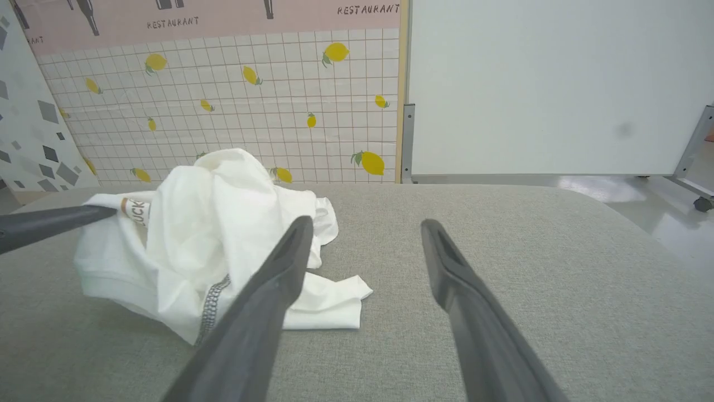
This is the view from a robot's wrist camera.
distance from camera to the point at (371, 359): 20 centimetres.
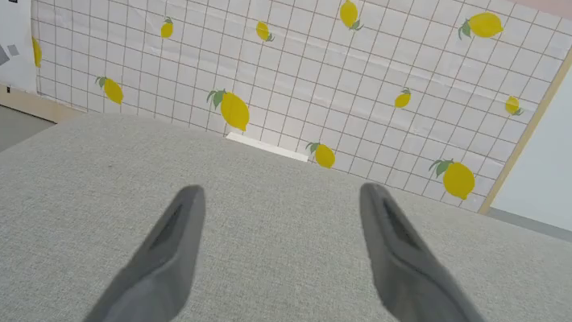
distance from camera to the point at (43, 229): 29 centimetres.
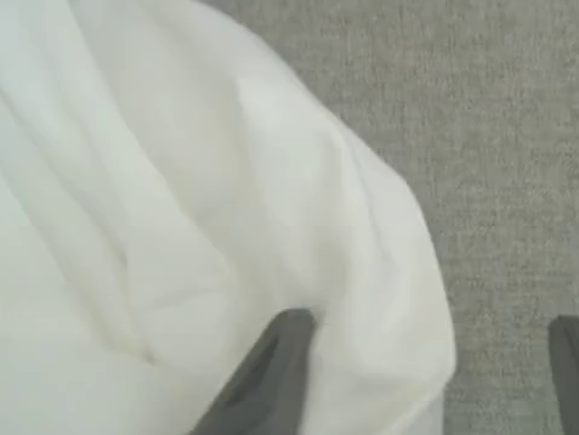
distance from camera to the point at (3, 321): 14 centimetres.
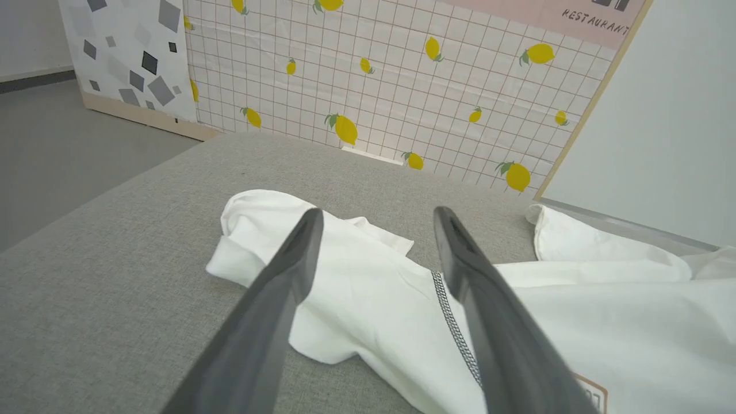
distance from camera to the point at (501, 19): 71 centimetres.
